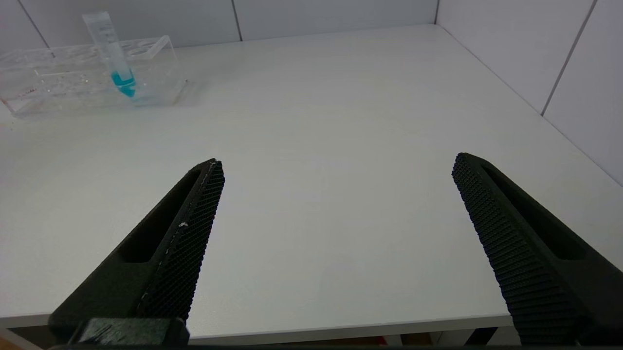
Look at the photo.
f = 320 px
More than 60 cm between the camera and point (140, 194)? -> no
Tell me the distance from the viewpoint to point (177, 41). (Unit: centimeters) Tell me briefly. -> Looks like 69.2 cm.
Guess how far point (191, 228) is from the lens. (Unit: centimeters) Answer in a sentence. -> I'd estimate 9.1 cm.
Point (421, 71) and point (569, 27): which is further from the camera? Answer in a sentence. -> It's point (421, 71).
